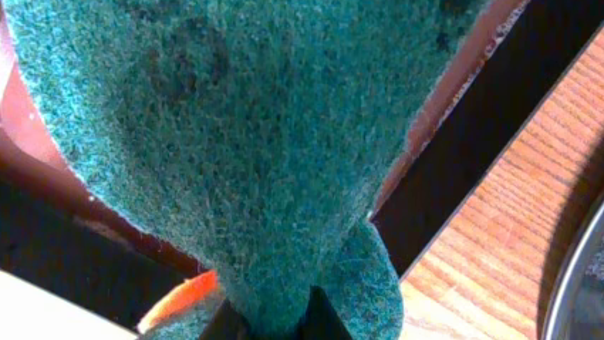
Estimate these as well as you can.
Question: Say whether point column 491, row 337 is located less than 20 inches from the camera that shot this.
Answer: yes

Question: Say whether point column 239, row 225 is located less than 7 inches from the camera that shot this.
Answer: yes

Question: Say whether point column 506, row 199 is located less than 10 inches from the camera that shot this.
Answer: yes

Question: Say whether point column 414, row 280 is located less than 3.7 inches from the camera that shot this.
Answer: no

